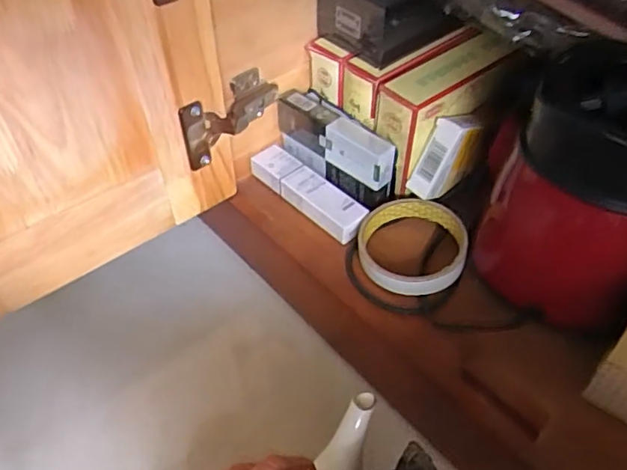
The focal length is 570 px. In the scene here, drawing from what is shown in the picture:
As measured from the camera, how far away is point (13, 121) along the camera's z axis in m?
0.355

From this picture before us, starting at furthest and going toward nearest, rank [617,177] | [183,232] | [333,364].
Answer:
[183,232]
[333,364]
[617,177]

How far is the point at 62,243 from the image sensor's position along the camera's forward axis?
1.388ft

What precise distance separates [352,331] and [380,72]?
0.209 m

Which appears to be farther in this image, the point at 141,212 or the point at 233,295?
the point at 233,295

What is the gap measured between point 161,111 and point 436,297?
249 mm

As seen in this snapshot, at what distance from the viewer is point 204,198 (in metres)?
0.496

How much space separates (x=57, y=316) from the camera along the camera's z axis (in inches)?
21.03

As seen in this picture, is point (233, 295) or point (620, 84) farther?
point (233, 295)

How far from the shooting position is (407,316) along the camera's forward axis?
1.402ft

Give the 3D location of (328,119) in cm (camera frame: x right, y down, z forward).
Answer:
(1.3, -9.7, 47.8)

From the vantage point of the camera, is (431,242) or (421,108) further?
(431,242)

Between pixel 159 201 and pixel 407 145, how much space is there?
205 mm

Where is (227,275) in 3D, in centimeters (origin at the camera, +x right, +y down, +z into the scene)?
(-8.4, 4.0, 55.9)

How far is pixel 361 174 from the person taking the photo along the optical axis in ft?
1.540

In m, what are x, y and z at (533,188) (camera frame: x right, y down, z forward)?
(0.160, -0.034, 0.417)

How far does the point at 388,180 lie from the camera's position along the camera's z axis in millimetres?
469

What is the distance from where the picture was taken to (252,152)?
0.525 metres

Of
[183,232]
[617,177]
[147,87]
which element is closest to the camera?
[617,177]

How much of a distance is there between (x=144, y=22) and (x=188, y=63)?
4.5 centimetres

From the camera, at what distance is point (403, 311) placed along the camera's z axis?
0.435 m

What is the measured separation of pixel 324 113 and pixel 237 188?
11.0 centimetres

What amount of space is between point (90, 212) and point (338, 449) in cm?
24.7
